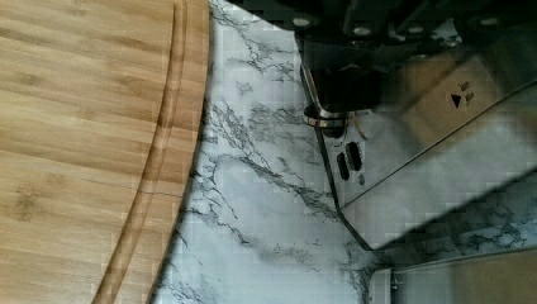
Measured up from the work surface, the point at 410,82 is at 4.9 inches.
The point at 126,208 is 0.7 inches above the work surface.
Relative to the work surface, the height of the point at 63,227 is 0.7 inches.
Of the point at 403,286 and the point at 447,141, the point at 403,286 is lower.
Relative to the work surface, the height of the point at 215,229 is 0.0 inches.
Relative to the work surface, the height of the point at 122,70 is 0.7 inches.
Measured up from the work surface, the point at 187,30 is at 0.8 inches.
